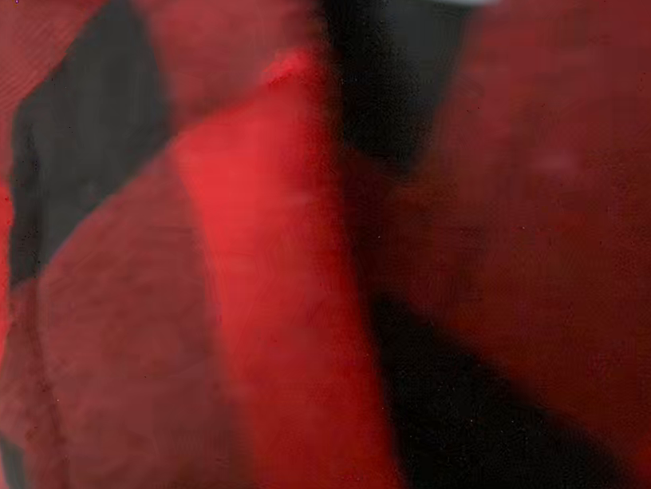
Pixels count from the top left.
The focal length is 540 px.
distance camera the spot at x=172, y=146 The depth is 66 mm.
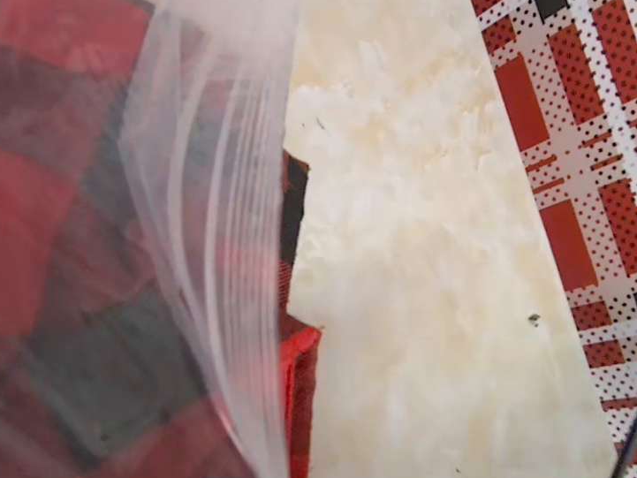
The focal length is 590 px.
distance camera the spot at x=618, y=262 The depth is 466 mm.
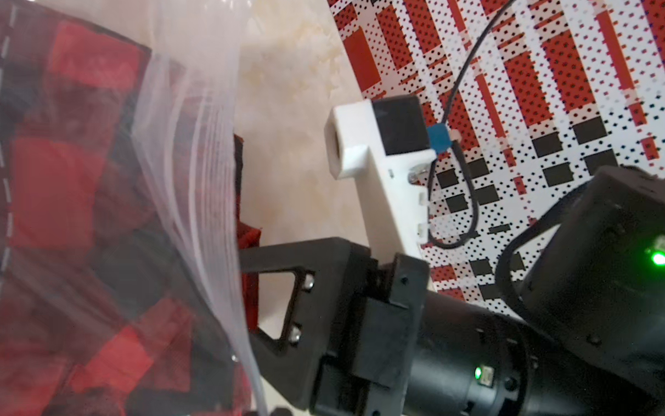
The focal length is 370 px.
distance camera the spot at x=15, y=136 The depth is 125 mm.
